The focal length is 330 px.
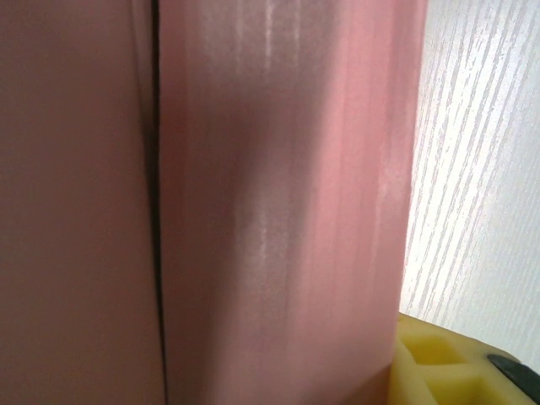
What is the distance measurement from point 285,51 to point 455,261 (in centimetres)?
14.3

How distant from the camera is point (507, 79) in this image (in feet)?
0.452

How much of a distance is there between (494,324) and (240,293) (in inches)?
6.28

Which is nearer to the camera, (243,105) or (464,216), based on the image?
(243,105)

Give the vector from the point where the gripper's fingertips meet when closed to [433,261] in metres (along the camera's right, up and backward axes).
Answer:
(0.075, 0.007, -0.060)

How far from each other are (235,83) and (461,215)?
138mm

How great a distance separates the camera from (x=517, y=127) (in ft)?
0.462

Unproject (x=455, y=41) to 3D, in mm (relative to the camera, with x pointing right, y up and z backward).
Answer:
(78, 67, -137)

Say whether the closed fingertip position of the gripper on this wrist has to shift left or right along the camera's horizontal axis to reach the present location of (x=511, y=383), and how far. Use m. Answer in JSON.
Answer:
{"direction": "right", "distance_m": 0.038}

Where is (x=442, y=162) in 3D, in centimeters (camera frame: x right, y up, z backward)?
(7.7, 1.8, -14.5)

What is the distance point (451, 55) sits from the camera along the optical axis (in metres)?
0.137

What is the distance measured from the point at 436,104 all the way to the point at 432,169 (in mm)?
28

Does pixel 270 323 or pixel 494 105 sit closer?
pixel 270 323

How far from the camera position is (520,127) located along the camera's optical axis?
14.1 cm

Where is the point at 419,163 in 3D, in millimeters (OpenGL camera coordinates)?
(68, 17, -146)

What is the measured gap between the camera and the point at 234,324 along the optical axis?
0.054 meters

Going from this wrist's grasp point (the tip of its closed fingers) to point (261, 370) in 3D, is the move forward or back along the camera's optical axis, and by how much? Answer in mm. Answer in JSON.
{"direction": "back", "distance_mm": 37}

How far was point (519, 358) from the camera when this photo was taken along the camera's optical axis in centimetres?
15.8

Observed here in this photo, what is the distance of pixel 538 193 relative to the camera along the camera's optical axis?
0.475ft

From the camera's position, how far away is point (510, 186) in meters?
0.145

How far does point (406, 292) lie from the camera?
15.8 centimetres

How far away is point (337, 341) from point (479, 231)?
12.6 cm

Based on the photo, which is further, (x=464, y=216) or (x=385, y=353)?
(x=464, y=216)

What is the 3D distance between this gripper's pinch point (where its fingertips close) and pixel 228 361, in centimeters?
3.9
